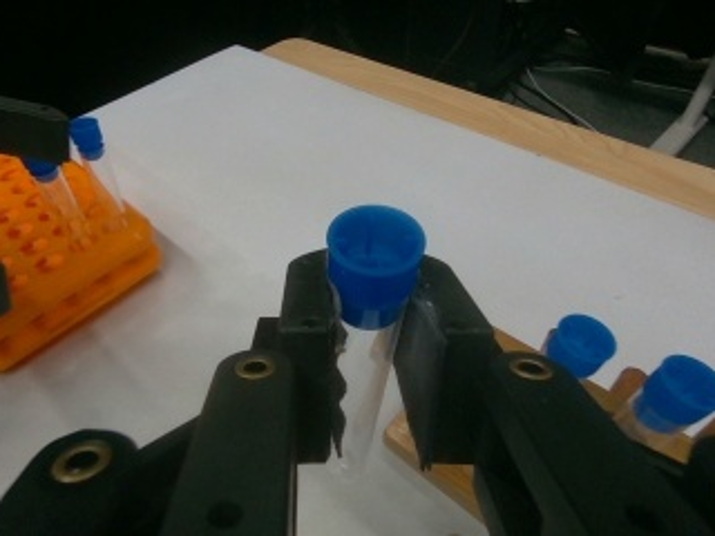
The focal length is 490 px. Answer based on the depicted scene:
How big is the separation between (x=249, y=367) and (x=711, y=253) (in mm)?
365

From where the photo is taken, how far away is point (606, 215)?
0.364m

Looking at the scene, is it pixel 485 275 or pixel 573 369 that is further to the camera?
pixel 485 275

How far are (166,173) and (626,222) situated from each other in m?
0.365

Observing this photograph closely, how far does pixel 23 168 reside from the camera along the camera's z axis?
1.101 feet

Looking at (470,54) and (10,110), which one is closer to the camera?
(10,110)

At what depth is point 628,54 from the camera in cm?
152.4

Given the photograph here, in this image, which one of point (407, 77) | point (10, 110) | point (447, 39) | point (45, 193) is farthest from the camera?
point (447, 39)

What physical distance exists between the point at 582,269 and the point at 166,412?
272mm

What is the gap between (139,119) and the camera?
48.0 cm

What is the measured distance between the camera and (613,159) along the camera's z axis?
447 mm

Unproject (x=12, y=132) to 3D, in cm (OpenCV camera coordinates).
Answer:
(-15.2, -6.0, 20.0)

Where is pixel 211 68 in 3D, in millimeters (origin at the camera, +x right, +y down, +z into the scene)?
(-172, -235, 556)

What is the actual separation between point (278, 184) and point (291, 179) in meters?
0.012

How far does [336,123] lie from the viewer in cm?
46.2

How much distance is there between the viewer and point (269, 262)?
33.8cm

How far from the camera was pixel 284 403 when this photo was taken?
0.061m
